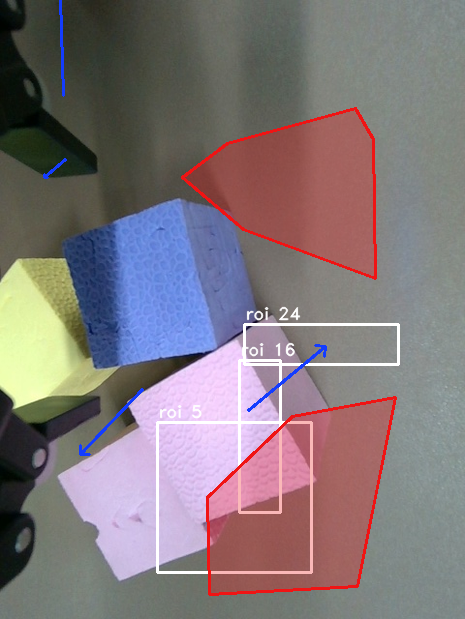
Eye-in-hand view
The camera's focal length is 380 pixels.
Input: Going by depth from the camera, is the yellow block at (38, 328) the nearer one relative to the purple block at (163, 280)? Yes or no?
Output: No.
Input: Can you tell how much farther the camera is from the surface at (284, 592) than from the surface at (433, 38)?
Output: 60 mm.
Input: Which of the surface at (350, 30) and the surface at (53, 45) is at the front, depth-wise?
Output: The surface at (350, 30).
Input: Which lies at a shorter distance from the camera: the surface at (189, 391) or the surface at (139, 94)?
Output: The surface at (189, 391).
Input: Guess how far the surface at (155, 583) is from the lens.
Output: 245 mm.
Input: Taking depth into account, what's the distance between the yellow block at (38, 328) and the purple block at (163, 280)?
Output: 70 mm.
